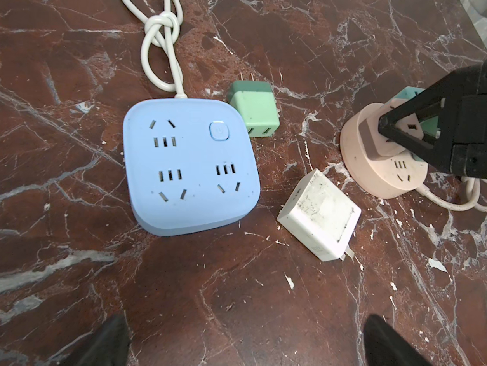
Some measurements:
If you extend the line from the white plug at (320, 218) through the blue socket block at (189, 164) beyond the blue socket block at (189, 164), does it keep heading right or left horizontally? left
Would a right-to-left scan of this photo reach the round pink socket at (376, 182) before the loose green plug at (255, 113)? yes
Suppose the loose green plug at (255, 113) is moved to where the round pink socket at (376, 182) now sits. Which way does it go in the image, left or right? right
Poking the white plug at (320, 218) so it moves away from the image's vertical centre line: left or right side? left
